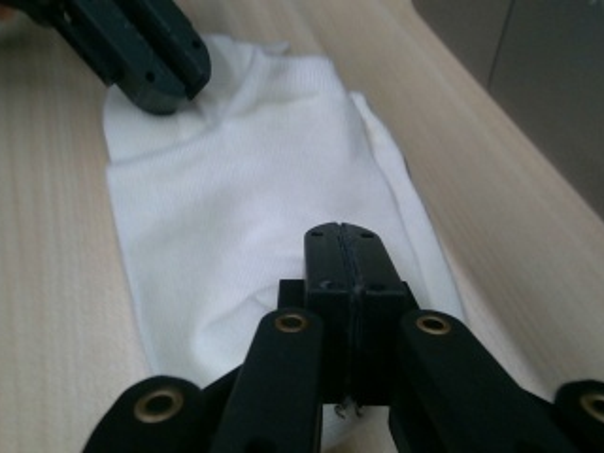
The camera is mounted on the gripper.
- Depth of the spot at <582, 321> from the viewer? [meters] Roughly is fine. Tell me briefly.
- The spot at <582, 321> lies at roughly 0.11 m from the camera.
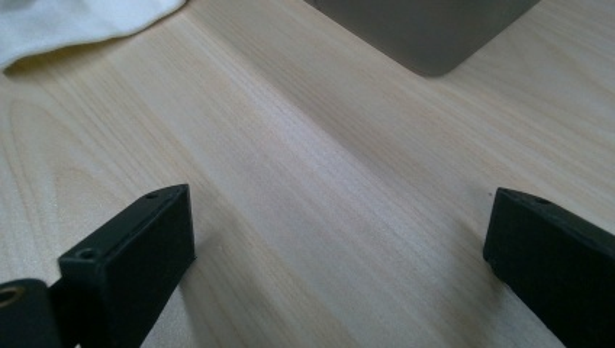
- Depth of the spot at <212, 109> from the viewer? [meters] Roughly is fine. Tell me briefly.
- The spot at <212, 109> lies at roughly 0.12 m from the camera.
